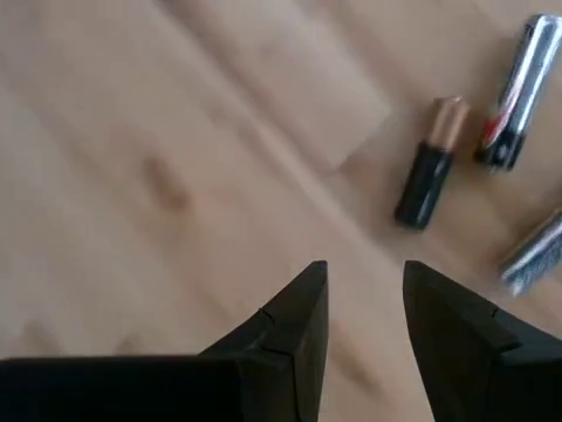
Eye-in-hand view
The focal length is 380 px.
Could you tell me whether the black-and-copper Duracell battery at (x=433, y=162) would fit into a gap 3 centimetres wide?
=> yes
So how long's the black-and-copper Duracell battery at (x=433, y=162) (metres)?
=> ~0.049 metres
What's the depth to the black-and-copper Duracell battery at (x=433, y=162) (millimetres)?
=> ~137 millimetres
